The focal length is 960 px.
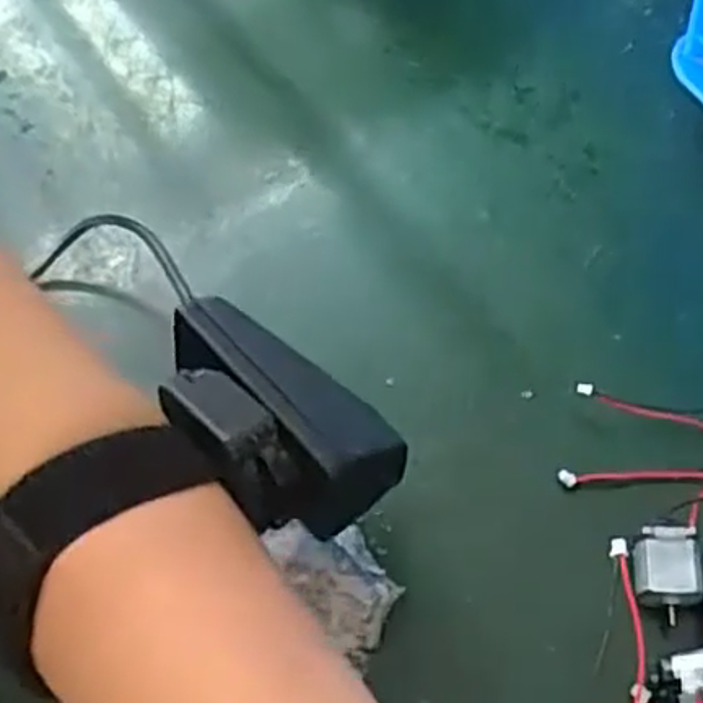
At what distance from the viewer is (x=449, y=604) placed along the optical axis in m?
0.289

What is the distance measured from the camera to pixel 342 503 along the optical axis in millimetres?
259

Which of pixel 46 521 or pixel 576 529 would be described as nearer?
pixel 46 521

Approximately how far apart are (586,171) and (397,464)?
0.553 ft

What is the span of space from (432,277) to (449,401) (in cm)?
5.4

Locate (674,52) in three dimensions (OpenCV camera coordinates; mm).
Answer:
(129, -119, 362)

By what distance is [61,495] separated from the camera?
232mm

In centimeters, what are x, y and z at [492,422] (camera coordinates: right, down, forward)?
(4.8, 2.3, 31.6)

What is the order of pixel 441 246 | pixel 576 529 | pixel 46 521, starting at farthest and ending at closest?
pixel 441 246 → pixel 576 529 → pixel 46 521

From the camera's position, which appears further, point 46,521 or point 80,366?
point 80,366

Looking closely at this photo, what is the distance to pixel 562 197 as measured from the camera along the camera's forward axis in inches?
14.46

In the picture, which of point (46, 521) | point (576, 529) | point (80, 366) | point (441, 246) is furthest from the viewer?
point (441, 246)

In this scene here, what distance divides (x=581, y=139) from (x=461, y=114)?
54 millimetres

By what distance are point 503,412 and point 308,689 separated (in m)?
0.132

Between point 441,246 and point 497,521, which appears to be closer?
point 497,521

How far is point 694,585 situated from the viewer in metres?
0.262

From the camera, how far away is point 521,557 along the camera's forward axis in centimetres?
29.2

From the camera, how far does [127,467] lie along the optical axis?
23.9 cm

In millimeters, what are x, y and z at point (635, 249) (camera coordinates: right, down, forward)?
(107, -38, 346)

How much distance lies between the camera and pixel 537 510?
0.297 meters

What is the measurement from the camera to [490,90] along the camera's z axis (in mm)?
403

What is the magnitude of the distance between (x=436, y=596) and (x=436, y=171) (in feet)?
0.565

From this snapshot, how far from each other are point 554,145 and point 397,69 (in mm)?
87
